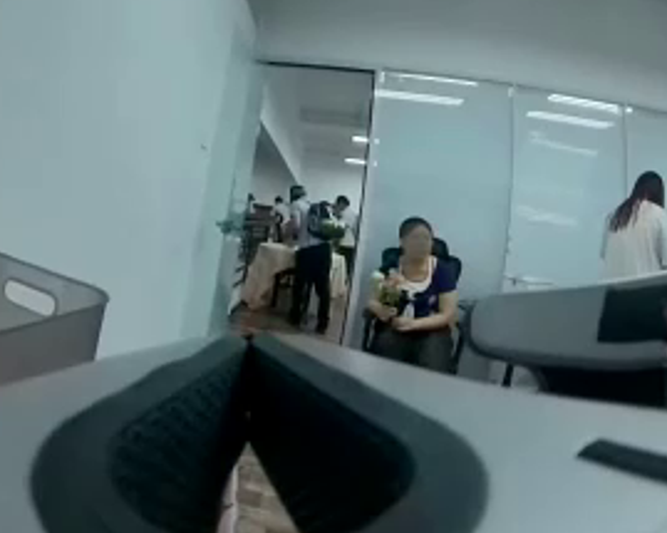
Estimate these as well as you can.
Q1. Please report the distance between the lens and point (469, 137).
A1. ~262.5 cm.

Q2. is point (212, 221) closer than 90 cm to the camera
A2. No.

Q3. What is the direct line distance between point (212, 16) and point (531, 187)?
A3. ~246.7 cm.

